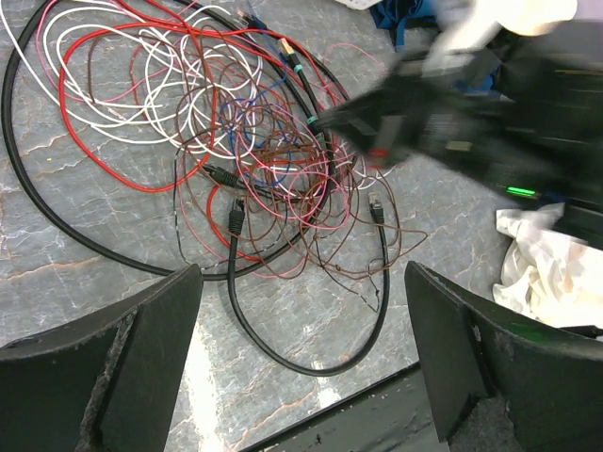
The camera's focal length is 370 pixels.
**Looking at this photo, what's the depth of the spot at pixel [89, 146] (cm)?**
29.8 cm.

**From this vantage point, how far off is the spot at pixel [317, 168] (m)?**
It's about 0.417 m away.

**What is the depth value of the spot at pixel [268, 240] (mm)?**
370 mm or so.

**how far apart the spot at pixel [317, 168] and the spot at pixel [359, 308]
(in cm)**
Around 16.6 cm.

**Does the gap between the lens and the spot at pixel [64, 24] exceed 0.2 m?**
Yes

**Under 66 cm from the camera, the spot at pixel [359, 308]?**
Yes

